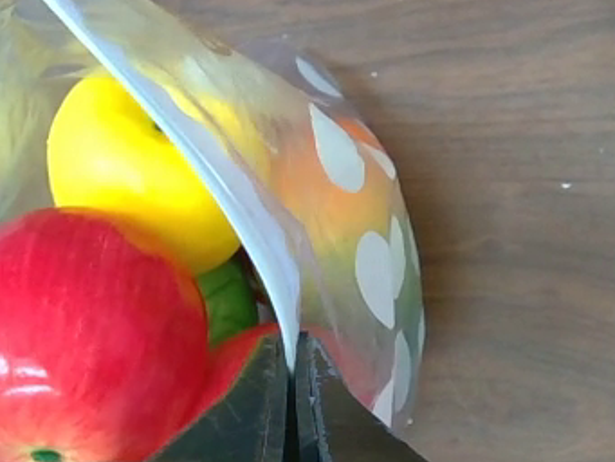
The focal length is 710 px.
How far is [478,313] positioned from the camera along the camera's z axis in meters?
0.343

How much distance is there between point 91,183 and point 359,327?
0.095 metres

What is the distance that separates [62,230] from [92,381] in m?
0.043

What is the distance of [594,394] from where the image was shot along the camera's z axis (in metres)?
0.327

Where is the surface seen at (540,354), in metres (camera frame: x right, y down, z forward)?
(0.110, 0.059, 0.335)

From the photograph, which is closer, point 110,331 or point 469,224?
point 110,331

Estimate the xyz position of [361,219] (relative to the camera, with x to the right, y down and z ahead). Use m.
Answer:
(0.015, -0.003, 0.205)

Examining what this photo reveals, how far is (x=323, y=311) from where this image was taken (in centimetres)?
15.6

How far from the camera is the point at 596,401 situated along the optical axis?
0.327 metres

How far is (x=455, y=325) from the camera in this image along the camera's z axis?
1.141ft

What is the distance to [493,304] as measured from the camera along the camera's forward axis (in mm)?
340

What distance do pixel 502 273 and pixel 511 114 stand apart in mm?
74

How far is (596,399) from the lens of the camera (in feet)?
1.073

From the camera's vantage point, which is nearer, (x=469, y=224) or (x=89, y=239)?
(x=89, y=239)

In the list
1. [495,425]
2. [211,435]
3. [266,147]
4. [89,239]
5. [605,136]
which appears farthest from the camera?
[495,425]

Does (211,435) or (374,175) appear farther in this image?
(374,175)

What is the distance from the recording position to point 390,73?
34.9 centimetres

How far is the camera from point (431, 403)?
1.164 feet

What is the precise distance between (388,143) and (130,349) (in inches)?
8.03

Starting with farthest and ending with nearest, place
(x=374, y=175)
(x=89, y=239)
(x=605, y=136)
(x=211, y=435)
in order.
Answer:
1. (x=605, y=136)
2. (x=374, y=175)
3. (x=89, y=239)
4. (x=211, y=435)

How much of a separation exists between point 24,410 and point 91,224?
0.172 ft

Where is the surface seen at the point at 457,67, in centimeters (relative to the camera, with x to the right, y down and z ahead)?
(7.0, -7.7, 33.8)
